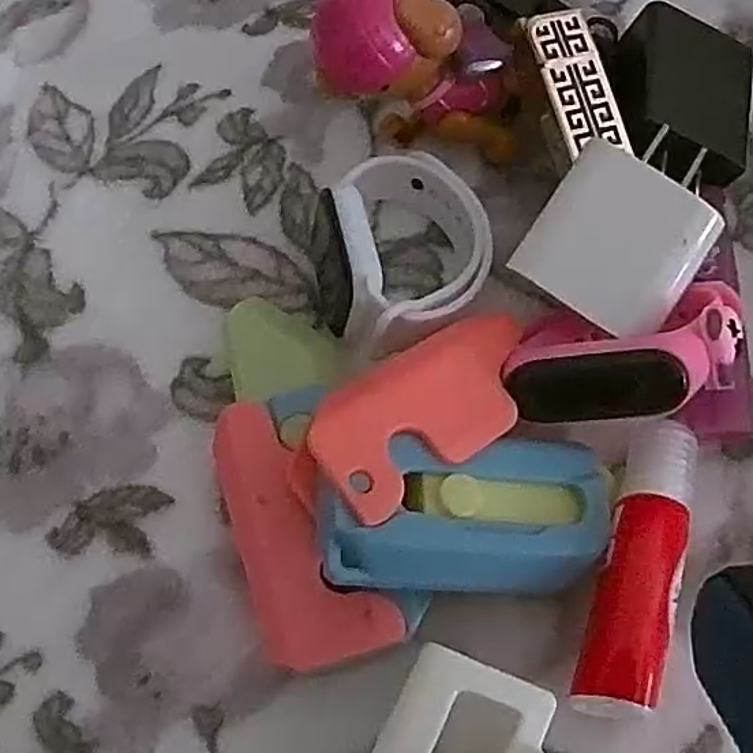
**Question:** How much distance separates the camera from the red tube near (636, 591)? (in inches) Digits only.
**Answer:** 7

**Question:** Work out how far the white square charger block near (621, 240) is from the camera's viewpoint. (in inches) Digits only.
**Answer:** 8

